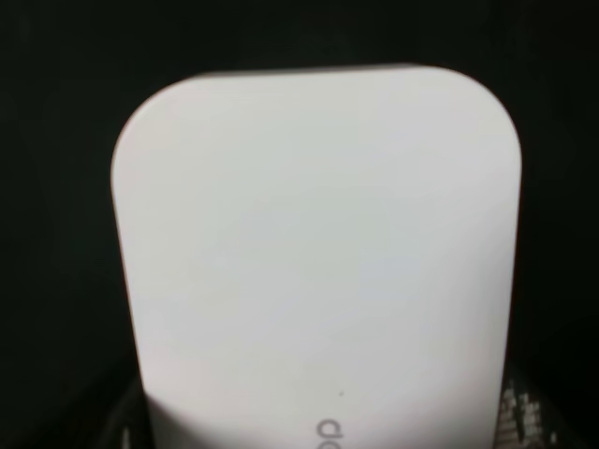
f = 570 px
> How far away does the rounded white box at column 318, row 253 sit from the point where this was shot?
9.3 centimeters
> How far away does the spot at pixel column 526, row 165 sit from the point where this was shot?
21.3 centimeters
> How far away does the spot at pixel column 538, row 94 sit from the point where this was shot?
20.5 centimeters
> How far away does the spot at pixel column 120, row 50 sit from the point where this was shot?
21.0 centimeters
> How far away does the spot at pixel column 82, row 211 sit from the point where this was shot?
23.1 centimeters
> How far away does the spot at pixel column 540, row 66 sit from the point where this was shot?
20.2 centimeters
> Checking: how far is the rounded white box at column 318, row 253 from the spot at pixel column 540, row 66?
14.9 centimeters
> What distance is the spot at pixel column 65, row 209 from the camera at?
23.1 centimeters
